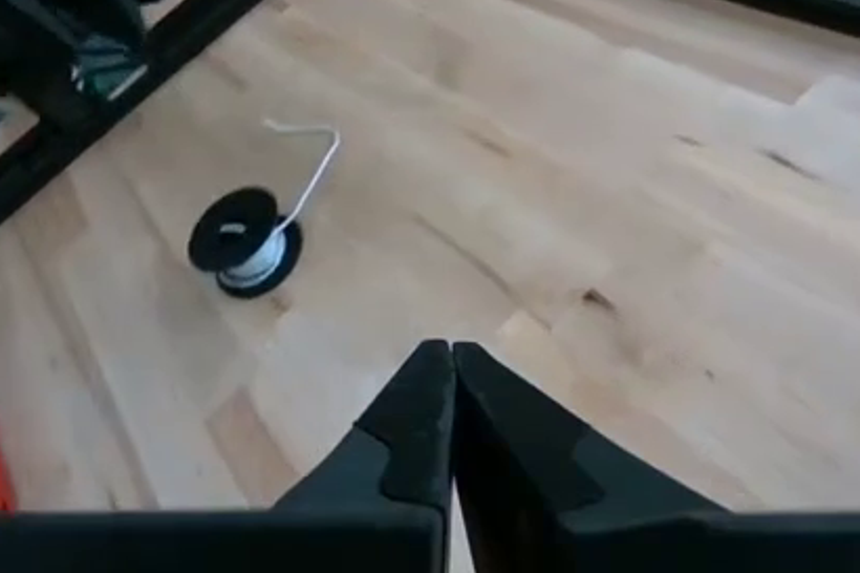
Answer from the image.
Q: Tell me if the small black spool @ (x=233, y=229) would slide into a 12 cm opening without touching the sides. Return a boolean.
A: True
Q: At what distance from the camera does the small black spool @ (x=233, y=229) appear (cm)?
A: Its depth is about 44 cm.
